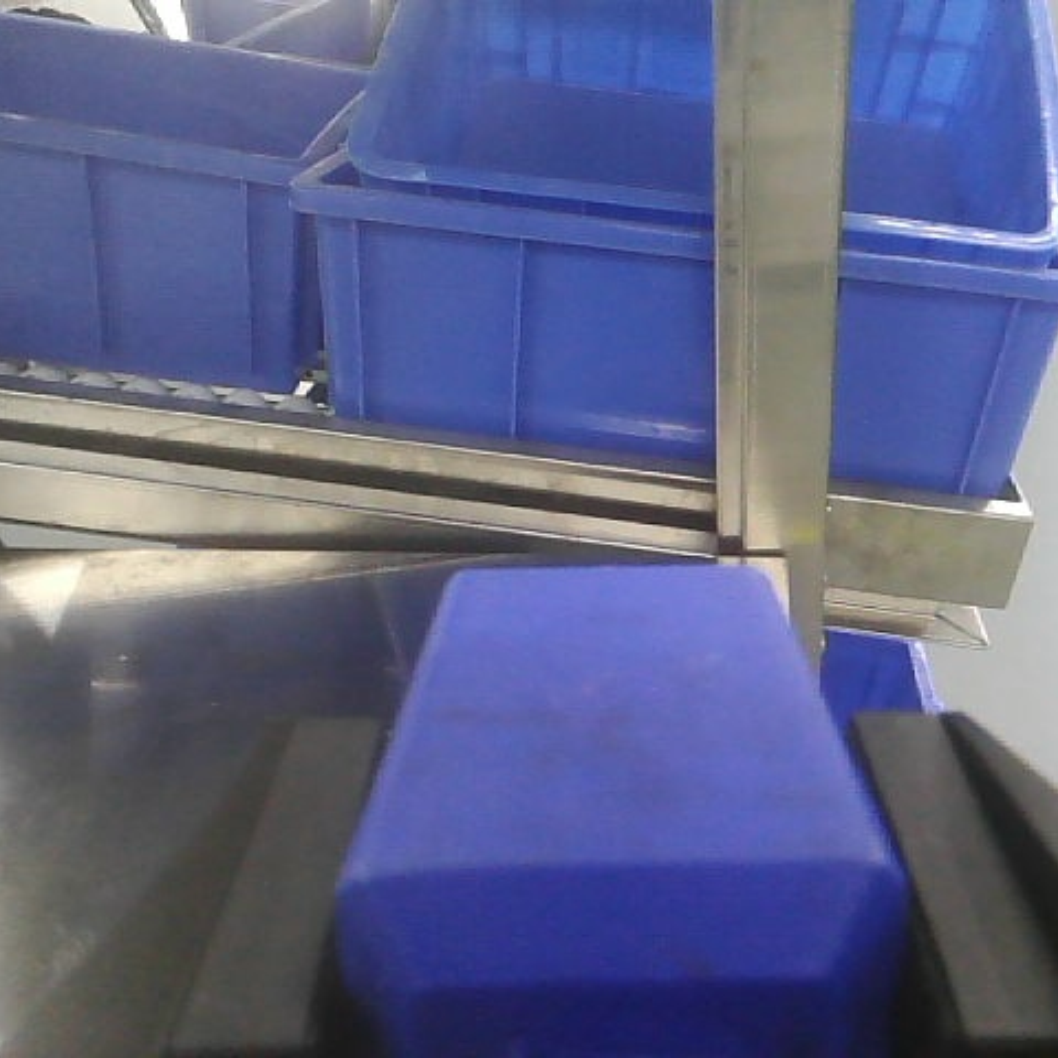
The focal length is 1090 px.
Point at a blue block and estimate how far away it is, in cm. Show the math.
Position in the image: (624, 854)
Opposite edges: (364, 812), (876, 812)
Size in pixels = 876 - 364 = 512 px
Actual size ≈ 4.0 cm
Distance from the camera = focal length · actual size / size in pixels = 1090 · 4.0 / 512 = 8.5 cm
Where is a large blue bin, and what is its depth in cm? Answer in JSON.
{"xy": [104, 221], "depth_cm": 70.8}
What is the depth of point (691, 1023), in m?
0.079
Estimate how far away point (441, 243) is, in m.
0.647
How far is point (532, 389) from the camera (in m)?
0.690
